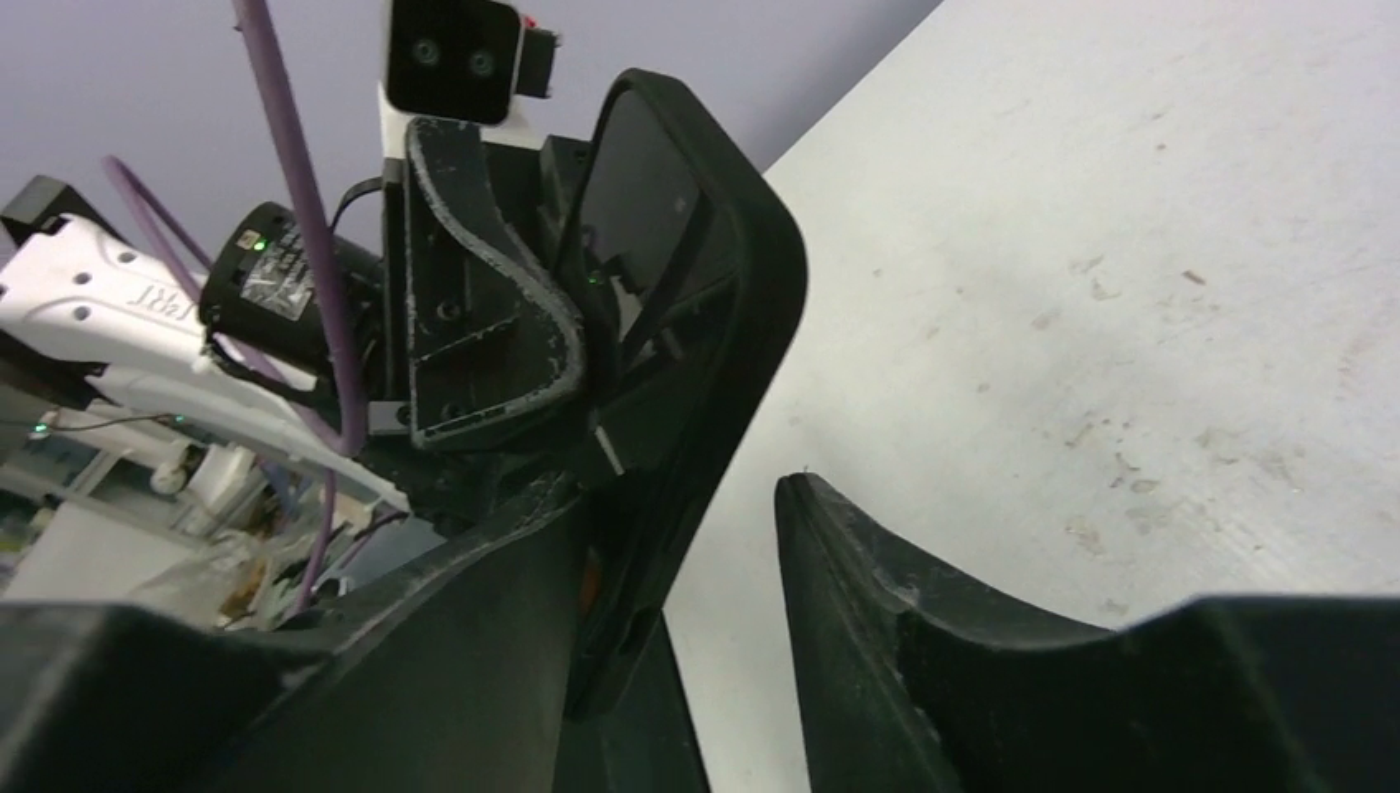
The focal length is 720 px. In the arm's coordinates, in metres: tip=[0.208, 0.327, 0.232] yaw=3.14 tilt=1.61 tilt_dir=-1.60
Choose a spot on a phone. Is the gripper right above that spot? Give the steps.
Phone: pixel (682, 256)
Going straight down, the gripper lands at: (680, 483)
Error right in the image ≈ 0.033 m
Error up in the image ≈ 0.010 m
Image right, in the arm's axes = (cos(yaw), sin(yaw)) = (cos(3.14), sin(3.14)) = (-1.000, 0.002)
Image up, in the arm's axes = (-sin(yaw), cos(yaw)) = (-0.002, -1.000)
Move = error right × image right + error up × image up = 0.033 × (-1.000, 0.002) + 0.010 × (-0.002, -1.000) = (-0.033, -0.010) m
New position = tip + move = (0.208, 0.327) + (-0.033, -0.010) = (0.175, 0.317) m
Length of the move = √((-0.033)² + (-0.010)²) = 0.034 m
Lined up (within 0.02 m)? 0.034 ≥ 0.02, so no
